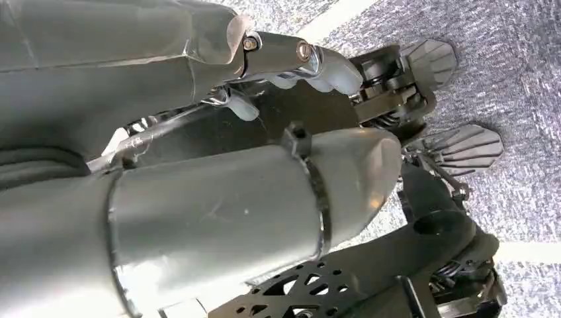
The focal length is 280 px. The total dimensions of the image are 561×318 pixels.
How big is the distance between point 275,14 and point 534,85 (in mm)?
467

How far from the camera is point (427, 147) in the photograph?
1.702 ft

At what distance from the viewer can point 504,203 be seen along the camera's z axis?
466 mm

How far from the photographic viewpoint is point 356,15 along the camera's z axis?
0.495 meters

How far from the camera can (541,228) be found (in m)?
0.448

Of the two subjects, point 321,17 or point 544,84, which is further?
point 321,17

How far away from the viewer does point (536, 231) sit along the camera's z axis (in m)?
0.452

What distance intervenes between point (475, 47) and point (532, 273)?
0.390m

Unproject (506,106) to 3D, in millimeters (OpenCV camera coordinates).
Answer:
(332, -81, 421)

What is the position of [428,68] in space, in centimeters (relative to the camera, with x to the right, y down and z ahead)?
(23.0, -14.8, 45.3)

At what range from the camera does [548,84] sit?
0.383 m

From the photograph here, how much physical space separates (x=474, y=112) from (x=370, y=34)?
21.7 cm

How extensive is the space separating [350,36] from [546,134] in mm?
339

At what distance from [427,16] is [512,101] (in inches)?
7.03

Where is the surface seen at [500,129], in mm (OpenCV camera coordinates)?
(335, -48, 437)

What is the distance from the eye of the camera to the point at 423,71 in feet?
1.503

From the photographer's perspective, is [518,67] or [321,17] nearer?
[518,67]

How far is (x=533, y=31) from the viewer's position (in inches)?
14.54

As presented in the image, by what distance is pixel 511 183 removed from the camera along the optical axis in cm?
45.3

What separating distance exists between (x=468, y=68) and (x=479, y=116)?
7.8 cm
